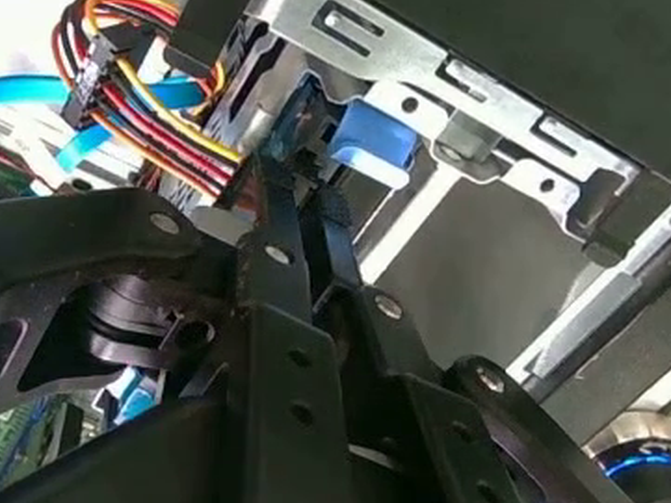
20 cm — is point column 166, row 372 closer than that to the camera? Yes
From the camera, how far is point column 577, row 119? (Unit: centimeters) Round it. Estimated at 14 cm.
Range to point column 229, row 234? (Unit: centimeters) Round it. It's roughly 13 cm from the lens.
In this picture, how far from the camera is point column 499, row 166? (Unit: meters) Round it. It's 0.16 m away.
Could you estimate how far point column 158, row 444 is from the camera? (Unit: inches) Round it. It's roughly 3 in from the lens.
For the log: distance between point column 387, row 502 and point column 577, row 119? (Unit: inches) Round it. It's about 3 in.
